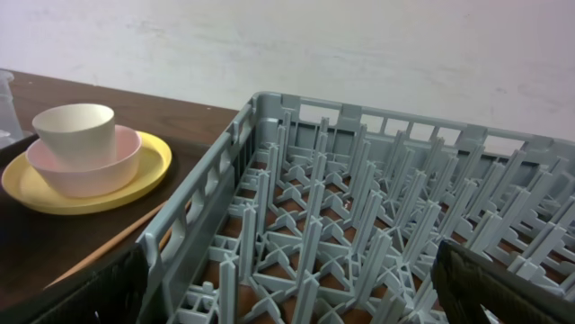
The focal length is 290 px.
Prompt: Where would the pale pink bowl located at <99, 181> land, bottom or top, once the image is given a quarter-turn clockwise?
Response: top

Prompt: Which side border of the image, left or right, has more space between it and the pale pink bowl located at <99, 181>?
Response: right

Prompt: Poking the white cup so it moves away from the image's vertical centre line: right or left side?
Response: right

